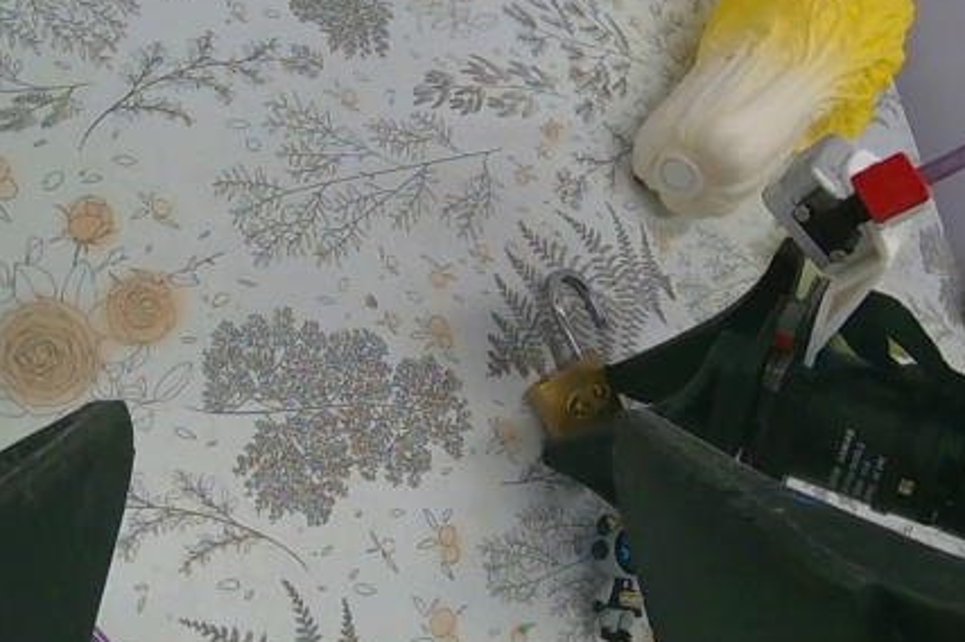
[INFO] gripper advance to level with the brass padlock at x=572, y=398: 16.7 centimetres.
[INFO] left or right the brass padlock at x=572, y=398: Right.
